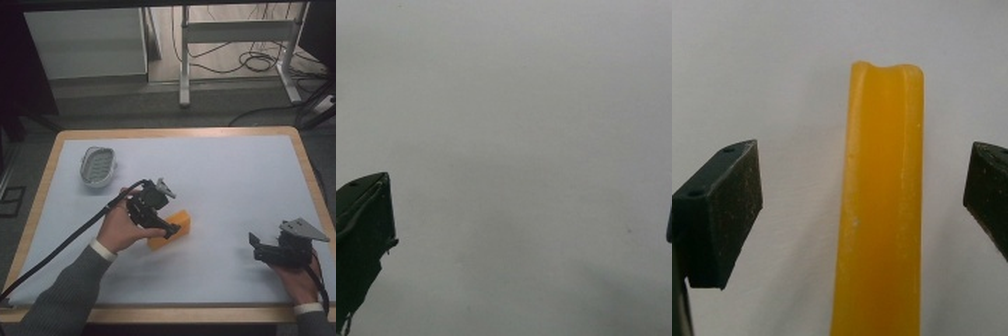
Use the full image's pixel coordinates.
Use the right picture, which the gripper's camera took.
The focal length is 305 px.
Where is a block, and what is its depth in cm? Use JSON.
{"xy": [882, 210], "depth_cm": 10.6}
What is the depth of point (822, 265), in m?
0.169
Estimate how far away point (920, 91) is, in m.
0.121
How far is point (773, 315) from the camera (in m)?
0.163
